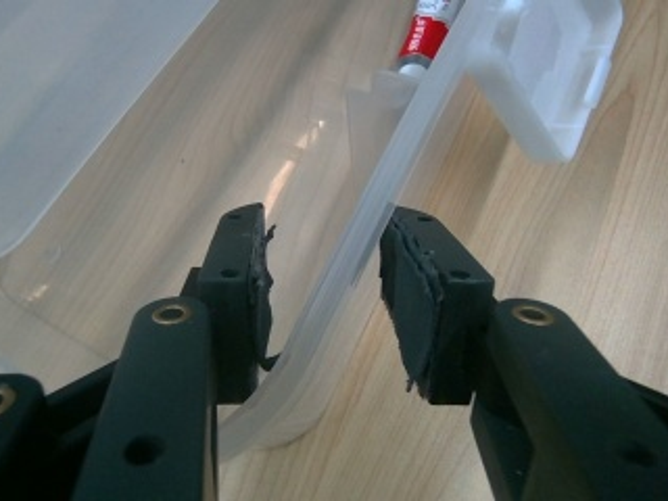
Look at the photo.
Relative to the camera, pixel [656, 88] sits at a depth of 21.6cm.
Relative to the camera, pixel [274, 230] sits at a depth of 20.2cm.
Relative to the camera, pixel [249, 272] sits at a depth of 7.7cm.
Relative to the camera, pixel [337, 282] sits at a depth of 8.8cm.
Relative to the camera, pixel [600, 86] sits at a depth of 15.3cm.
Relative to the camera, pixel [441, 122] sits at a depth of 21.8cm.
